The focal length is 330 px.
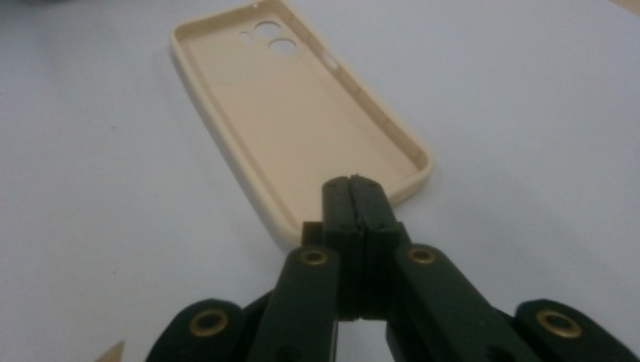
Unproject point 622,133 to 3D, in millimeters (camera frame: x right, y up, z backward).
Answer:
(171, 27, -184)

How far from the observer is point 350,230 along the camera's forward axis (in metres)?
0.075

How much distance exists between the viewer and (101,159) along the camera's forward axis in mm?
164

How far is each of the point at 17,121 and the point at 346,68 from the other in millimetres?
184

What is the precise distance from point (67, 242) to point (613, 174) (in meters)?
0.266

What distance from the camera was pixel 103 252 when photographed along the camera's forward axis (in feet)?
0.457

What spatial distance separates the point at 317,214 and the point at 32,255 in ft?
0.402

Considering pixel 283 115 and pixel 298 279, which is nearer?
pixel 298 279

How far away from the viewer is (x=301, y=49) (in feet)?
0.695

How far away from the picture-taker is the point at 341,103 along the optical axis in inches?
7.43

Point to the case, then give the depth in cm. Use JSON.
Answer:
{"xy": [302, 113], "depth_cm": 18.4}

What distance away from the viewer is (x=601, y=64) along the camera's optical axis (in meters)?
0.216

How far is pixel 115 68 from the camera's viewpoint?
197 mm

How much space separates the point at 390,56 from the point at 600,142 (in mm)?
129

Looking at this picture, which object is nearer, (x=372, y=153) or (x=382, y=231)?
(x=382, y=231)

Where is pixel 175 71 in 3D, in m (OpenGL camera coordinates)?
(-0.087, 0.066, -0.197)

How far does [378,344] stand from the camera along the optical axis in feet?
0.410

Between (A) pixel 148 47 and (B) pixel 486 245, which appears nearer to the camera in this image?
(B) pixel 486 245
